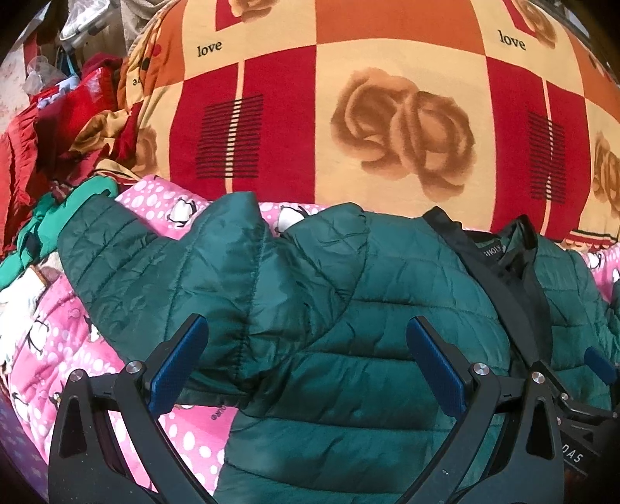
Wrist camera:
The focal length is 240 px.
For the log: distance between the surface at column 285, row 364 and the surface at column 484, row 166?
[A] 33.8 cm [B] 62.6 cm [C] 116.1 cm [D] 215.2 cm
A
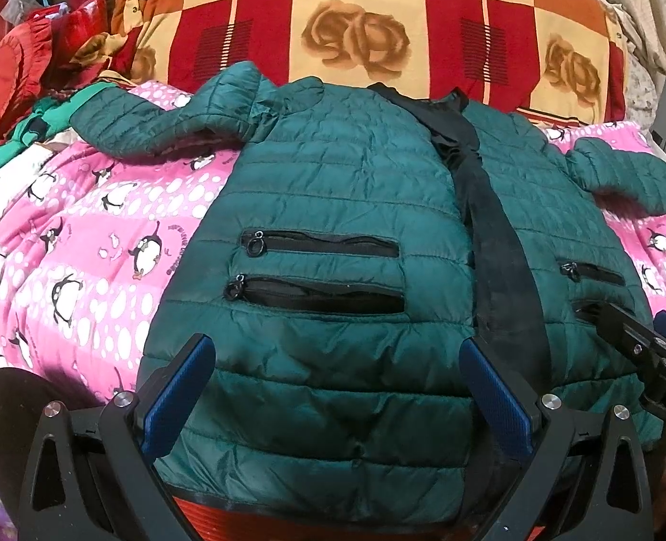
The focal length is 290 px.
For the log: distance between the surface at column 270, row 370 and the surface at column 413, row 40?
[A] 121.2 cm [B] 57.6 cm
B
